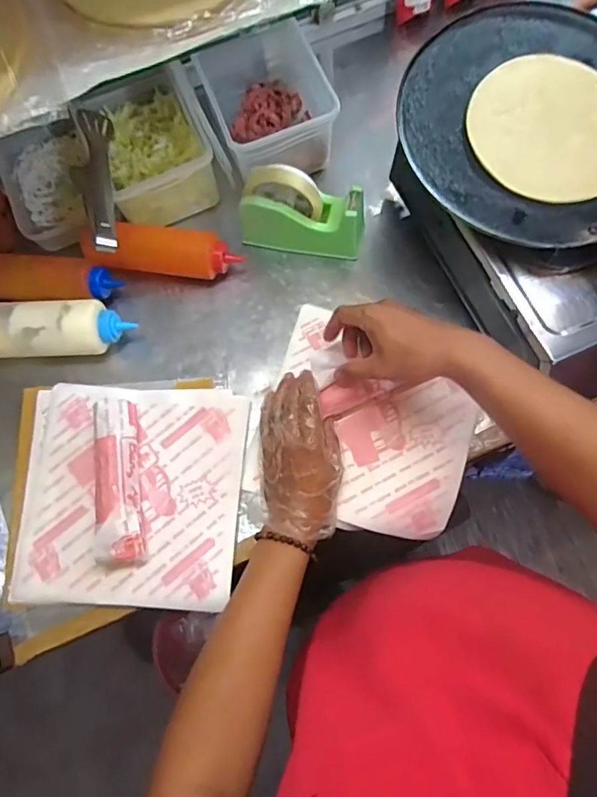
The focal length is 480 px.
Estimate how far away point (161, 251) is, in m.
0.604
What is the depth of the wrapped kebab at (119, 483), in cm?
55.6
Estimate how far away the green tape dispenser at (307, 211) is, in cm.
61.1
